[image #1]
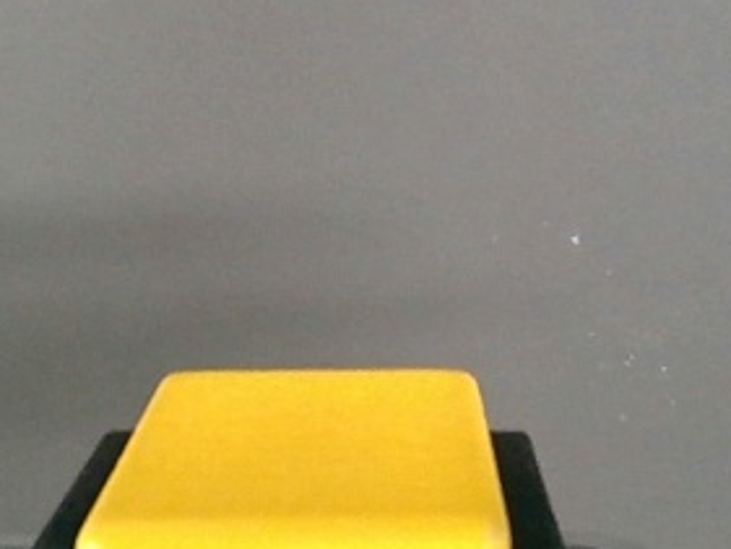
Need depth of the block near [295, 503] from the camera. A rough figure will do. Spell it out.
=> Twelve centimetres.
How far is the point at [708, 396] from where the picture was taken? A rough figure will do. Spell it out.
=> Fifty-four centimetres.
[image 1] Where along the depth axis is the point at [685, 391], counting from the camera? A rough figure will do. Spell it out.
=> Fifty-four centimetres.
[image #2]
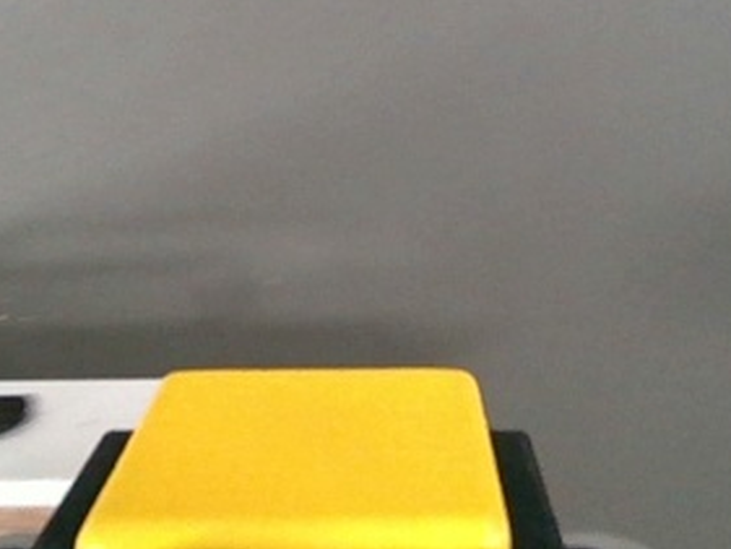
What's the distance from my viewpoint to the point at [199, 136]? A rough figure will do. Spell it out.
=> Forty-six centimetres.
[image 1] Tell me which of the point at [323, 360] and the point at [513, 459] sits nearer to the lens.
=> The point at [513, 459].
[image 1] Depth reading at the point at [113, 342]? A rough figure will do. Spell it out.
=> Fifty-three centimetres.
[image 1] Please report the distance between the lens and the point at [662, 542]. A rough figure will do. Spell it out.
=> Fifty-seven centimetres.
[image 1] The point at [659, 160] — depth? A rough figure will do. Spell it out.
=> Fifty centimetres.
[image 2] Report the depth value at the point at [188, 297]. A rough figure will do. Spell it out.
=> Forty-eight centimetres.
